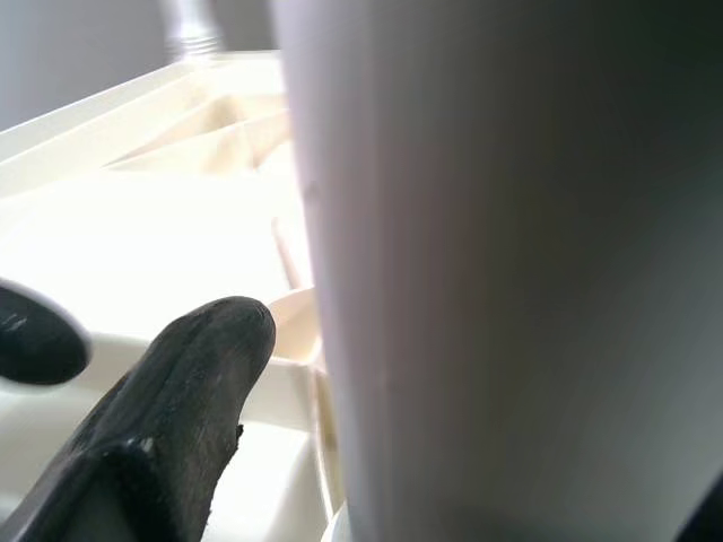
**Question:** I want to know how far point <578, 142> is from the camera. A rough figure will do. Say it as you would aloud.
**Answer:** Five centimetres

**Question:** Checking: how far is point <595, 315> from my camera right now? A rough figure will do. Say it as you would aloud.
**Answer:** Six centimetres

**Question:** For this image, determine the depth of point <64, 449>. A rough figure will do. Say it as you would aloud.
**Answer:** Six centimetres

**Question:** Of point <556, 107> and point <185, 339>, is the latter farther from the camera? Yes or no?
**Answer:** Yes

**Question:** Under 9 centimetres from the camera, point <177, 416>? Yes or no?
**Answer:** Yes

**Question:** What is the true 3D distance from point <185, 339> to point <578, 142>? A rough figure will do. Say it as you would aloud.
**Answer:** Six centimetres

